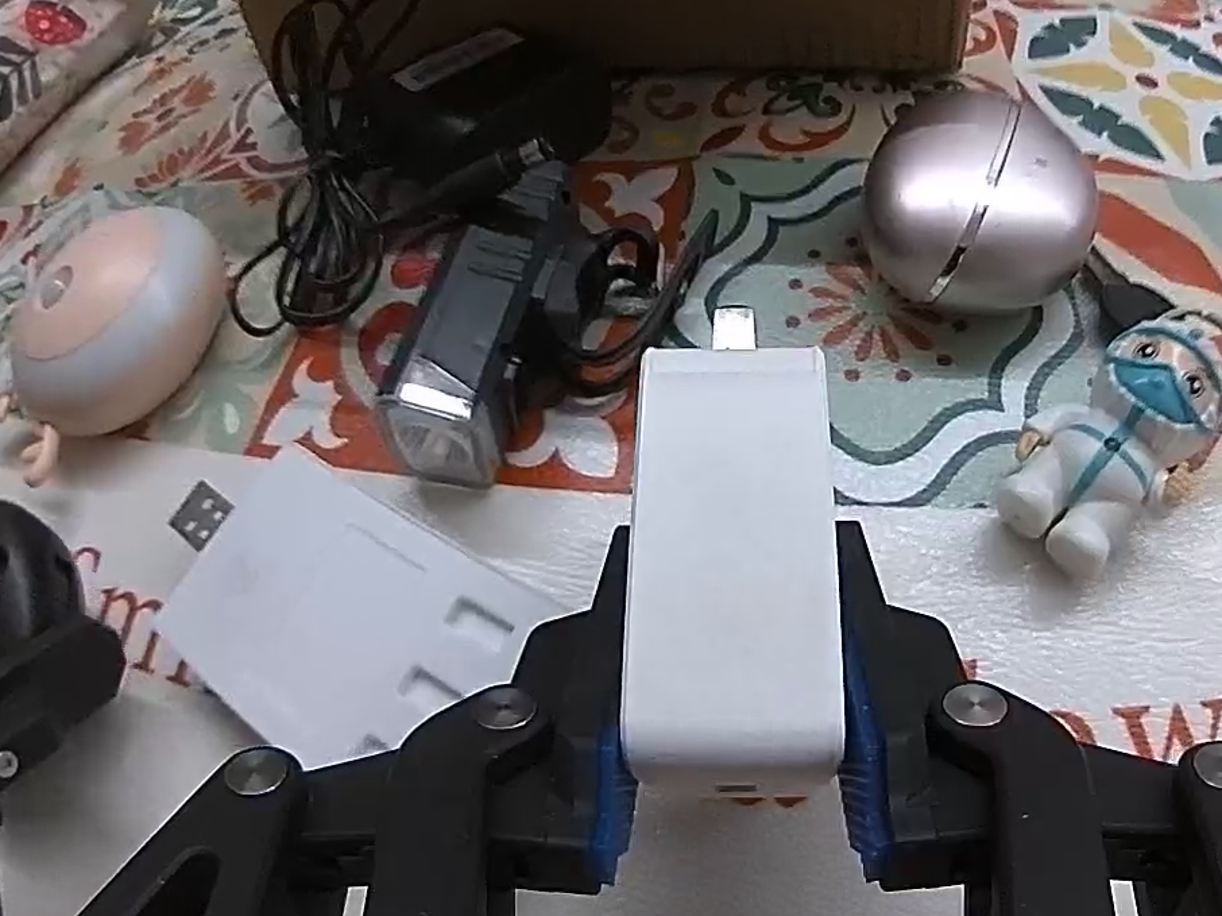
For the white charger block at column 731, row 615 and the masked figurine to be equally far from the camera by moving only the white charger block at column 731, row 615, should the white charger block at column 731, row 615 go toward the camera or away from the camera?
Away from the camera

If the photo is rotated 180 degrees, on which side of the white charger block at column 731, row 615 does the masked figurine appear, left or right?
Left

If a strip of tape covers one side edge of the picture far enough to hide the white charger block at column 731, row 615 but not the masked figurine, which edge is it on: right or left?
Left

